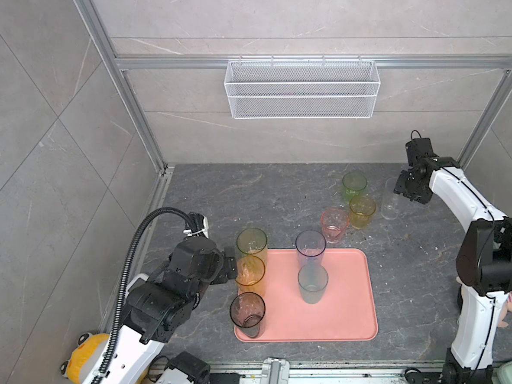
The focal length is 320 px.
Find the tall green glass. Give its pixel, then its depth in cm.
(247, 240), 87.5 cm
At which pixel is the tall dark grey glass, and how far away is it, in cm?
(247, 314), 83.4 cm
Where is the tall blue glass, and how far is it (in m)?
(307, 241), 0.853 m
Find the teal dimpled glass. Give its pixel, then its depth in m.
(312, 279), 0.908 m
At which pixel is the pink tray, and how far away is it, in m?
(348, 310), 0.902 m
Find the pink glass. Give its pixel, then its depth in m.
(334, 224), 1.044 m
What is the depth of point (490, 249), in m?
0.55
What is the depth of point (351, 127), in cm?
114.2
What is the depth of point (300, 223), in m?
1.06
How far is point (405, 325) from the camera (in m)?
0.85
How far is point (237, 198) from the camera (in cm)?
113.2
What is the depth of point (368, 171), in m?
1.22
